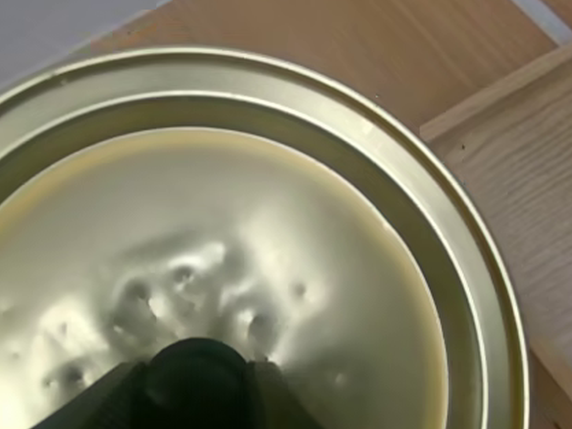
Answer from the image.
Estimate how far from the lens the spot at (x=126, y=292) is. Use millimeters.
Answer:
141
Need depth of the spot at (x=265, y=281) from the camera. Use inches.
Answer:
5.7
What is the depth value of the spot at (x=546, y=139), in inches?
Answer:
10.0
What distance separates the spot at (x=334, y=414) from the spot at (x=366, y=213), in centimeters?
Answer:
5.6
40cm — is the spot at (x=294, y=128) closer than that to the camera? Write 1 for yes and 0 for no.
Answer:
1
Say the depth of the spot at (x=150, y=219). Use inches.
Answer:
5.7
